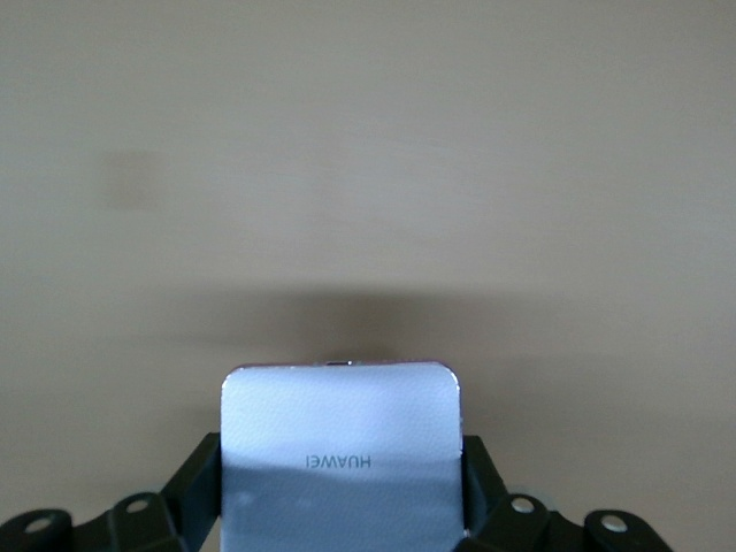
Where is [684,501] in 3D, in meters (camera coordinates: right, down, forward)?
(0.167, 0.118, 0.236)

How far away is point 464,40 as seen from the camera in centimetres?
21.4

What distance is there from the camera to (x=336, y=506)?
0.429ft

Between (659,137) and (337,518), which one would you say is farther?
(659,137)

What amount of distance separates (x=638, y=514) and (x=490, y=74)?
243 mm

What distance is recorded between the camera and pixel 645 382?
0.231 metres

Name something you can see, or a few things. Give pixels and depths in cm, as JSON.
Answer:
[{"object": "phone", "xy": [343, 426], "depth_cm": 13.3}]

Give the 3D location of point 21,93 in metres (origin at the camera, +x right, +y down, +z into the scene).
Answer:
(-0.170, -0.091, 0.215)

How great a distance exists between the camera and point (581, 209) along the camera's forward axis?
8.76 inches

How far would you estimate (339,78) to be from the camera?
0.215 meters

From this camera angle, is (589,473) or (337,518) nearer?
(337,518)

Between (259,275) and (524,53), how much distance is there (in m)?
0.170

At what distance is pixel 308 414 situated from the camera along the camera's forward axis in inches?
5.26

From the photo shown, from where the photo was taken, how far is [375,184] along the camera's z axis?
0.221 metres

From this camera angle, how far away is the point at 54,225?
221mm

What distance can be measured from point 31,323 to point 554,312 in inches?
10.52

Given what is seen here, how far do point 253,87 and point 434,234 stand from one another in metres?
0.113
